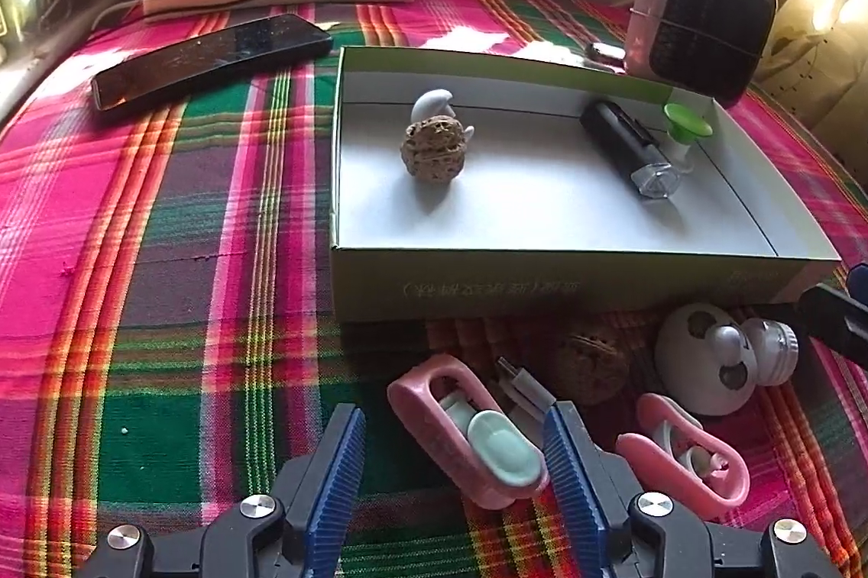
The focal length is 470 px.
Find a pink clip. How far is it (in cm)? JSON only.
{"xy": [497, 480], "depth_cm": 11.0}
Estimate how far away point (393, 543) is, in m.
0.116
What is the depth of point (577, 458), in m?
0.093
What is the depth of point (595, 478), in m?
0.085
